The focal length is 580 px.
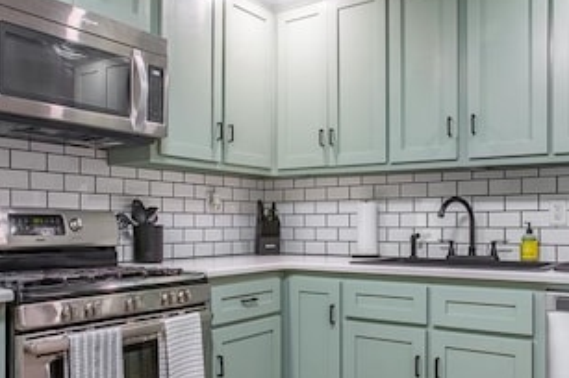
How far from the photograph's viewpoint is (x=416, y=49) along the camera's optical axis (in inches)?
115

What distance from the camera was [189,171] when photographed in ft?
10.2

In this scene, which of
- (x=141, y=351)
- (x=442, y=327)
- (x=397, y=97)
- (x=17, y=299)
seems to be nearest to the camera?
(x=17, y=299)

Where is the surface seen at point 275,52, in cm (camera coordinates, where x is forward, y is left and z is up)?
(340, 5, 76)

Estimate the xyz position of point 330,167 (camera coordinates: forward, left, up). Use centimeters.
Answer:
(316, -25, 10)

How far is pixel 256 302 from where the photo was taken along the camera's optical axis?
2636 millimetres

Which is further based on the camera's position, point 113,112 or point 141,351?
point 113,112

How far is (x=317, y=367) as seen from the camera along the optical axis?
268 centimetres

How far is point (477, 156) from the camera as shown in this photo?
8.85ft

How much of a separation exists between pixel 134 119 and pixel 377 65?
1289mm

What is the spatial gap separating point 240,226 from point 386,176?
0.93 meters

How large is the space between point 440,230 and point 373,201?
42 cm

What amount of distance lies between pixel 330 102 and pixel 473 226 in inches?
39.1

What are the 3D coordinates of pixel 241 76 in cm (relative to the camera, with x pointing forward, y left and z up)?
(315, 22, 58)

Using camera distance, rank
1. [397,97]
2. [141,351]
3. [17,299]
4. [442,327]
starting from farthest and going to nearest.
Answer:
[397,97]
[442,327]
[141,351]
[17,299]

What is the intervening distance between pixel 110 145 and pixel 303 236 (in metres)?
1.39

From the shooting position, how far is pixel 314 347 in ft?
8.85

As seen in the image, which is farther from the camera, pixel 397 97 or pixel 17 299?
pixel 397 97

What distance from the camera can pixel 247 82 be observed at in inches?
125

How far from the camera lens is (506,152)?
261 cm

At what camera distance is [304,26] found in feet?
10.9

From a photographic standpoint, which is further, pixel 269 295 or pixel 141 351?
pixel 269 295

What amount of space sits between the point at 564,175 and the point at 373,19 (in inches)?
47.9
